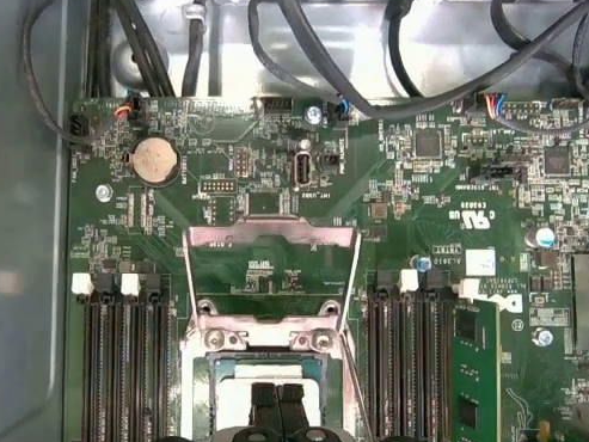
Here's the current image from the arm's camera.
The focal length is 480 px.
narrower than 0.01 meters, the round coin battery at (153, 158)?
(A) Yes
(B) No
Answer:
B
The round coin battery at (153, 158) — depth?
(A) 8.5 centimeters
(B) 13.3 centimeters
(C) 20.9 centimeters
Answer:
C
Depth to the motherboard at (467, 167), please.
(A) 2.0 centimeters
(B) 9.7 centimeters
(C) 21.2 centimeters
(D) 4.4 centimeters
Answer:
C
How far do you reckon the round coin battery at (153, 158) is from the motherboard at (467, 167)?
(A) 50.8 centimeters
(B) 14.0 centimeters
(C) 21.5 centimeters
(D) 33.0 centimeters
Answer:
B
